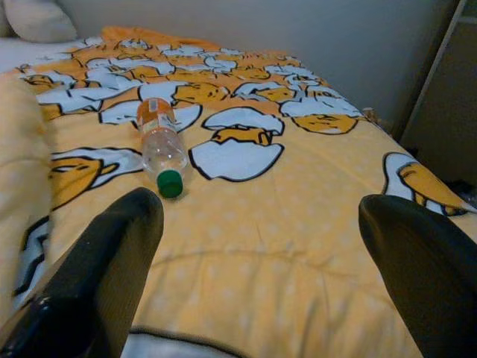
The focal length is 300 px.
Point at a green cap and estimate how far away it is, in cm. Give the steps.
Position in the image: (170, 184)
Opposite edges: (166, 170), (173, 196)
Size in pixels = √((173 − 166)² + (196 − 170)²) = 27 px
Real size ≈ 2.9 cm
Depth = focal length × real size / size in pixels = 300 × 2.9 / 27 = 32.2 cm
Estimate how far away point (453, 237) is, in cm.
6.9
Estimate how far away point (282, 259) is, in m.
0.266
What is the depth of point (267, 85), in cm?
73.3
